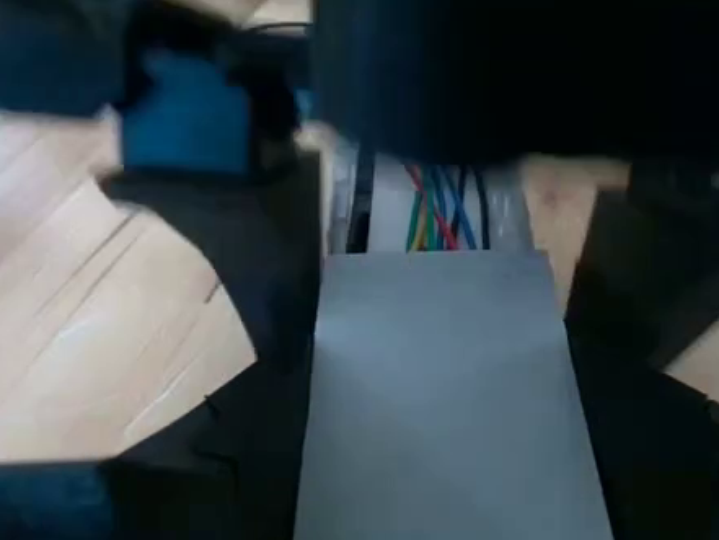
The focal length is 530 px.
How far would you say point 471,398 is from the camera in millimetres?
93

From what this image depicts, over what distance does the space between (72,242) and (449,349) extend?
174 mm

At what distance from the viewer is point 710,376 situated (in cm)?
14.1

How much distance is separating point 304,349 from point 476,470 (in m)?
0.036

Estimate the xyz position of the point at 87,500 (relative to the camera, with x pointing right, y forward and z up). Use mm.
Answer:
(-18, 37, -16)

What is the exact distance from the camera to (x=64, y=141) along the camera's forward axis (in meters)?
0.264

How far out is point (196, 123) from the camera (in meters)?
0.085

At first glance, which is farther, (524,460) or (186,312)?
(186,312)

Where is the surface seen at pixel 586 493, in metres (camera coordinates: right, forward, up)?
(0.036, 0.081, -0.036)

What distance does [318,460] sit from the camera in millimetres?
87

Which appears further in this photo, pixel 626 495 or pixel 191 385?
pixel 191 385

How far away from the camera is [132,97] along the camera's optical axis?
0.082m

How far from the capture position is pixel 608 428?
8.2cm

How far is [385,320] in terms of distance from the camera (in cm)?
10.4

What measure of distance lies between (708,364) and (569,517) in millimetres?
93

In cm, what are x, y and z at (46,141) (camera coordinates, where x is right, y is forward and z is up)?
(-15.1, 26.5, 6.3)

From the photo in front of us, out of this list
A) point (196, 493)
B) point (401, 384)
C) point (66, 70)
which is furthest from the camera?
point (401, 384)

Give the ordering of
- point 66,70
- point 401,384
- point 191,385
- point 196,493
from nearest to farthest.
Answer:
point 196,493
point 66,70
point 401,384
point 191,385

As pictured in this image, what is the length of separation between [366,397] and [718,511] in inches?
2.14

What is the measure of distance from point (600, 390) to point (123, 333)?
5.94 inches

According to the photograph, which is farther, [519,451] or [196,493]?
[519,451]

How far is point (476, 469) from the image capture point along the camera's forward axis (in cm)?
8.5

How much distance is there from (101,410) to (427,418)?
11.3 cm
